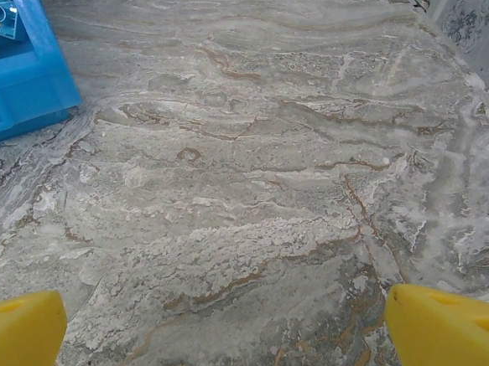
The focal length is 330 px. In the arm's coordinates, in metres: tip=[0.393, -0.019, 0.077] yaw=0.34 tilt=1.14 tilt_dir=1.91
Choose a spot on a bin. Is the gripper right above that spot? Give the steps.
Bin: pixel (11, 87)
Going straight down, the gripper lands at: (224, 352)
Error right in the image ≈ -0.114 m
Error up in the image ≈ 0.119 m
Image right, in the arm's axes = (cos(yaw), sin(yaw)) = (cos(0.34), sin(0.34)) = (0.943, 0.333)
Image up, in the arm's axes = (-sin(yaw), cos(yaw)) = (-0.333, 0.943)
Move = error right × image right + error up × image up = -0.114 × (0.943, 0.333) + 0.119 × (-0.333, 0.943) = (-0.147, 0.074) m
New position = tip + move = (0.393, -0.019) + (-0.147, 0.074) = (0.246, 0.055) m
Distance to move = √((-0.147)² + 0.074²) = 0.165 m
Lined up (within 0.02 m)? 0.165 ≥ 0.02, so no
